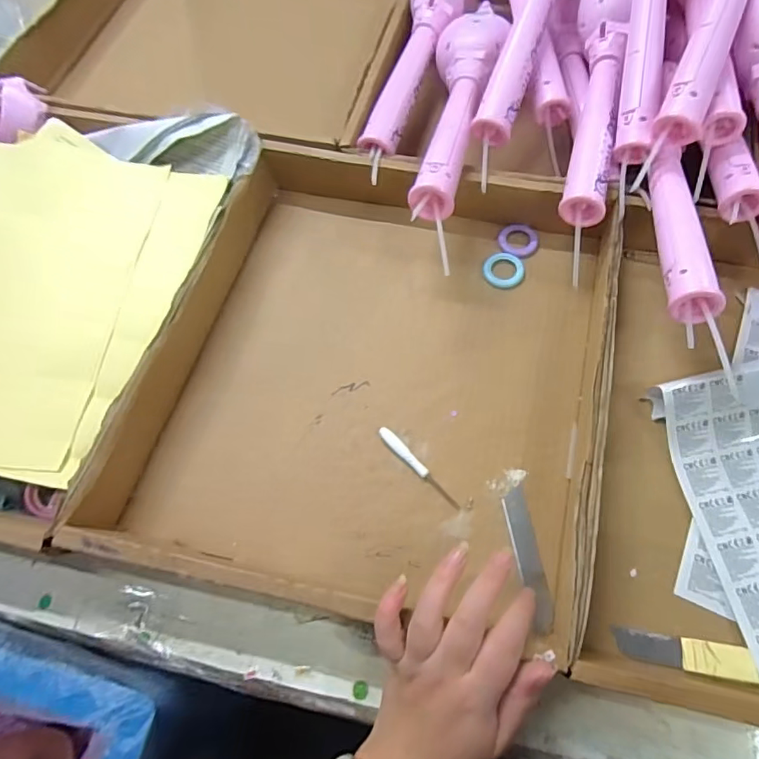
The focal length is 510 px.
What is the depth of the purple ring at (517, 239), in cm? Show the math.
Opposite edges: (497, 241), (539, 241)
True size across the view ≈ 4.0 cm
Apparent size = 539 − 497 = 42 px
Distance = focal length × true size / apparent size = 510 × 4.0 / 42 = 48.6 cm
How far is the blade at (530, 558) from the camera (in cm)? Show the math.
Opposite edges: (510, 486), (547, 634)
True size across the view ≈ 11.2 cm
Apparent size = √((547 − 510)² + (634 − 486)²) = 153 px
Distance = focal length × true size / apparent size = 510 × 11.2 / 153 = 37.3 cm
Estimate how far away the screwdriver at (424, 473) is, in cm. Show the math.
Opposite edges: (379, 428), (460, 510)
True size across the view ≈ 9.1 cm
Apparent size = √((460 − 379)² + (510 − 428)²) = 115 px
Distance = focal length × true size / apparent size = 510 × 9.1 / 115 = 40.4 cm
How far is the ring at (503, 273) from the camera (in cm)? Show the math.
Opposite edges: (482, 270), (525, 270)
True size across the view ≈ 4.0 cm
Apparent size = 525 − 482 = 43 px
Distance = focal length × true size / apparent size = 510 × 4.0 / 43 = 47.4 cm
